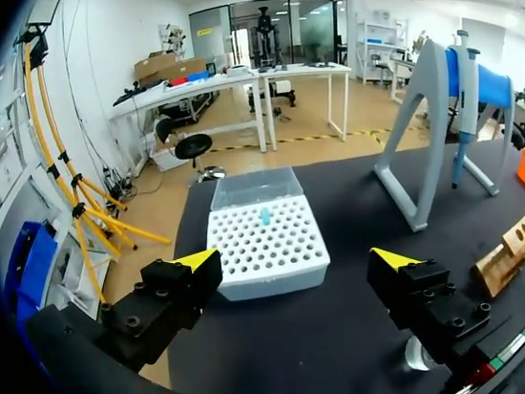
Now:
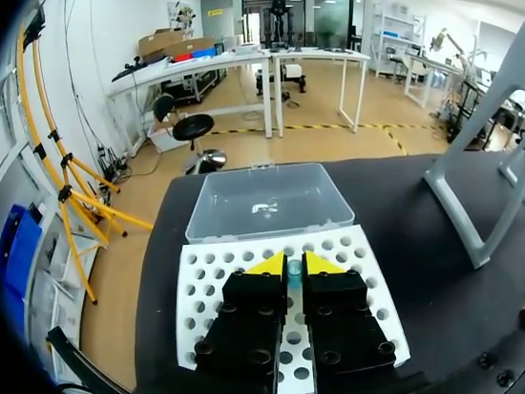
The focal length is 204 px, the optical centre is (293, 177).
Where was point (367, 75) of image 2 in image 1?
[353, 84]
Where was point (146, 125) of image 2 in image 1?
[148, 146]
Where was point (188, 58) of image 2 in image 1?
[184, 82]
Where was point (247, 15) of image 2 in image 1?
[235, 32]
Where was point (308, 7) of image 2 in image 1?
[294, 20]
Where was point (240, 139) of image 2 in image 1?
[237, 155]
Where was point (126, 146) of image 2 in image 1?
[129, 167]
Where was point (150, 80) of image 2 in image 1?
[149, 104]
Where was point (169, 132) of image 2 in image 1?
[171, 152]
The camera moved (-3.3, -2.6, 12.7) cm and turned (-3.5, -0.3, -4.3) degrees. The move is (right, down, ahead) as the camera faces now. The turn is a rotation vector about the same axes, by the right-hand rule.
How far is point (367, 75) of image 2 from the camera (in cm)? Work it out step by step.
Same point in image 1: (353, 84)
Lens distortion: too large to triangulate
Depth ≈ 368.7 cm
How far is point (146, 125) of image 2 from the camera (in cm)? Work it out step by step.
Same point in image 1: (148, 146)
Lens distortion: too large to triangulate
Depth ≈ 179.6 cm
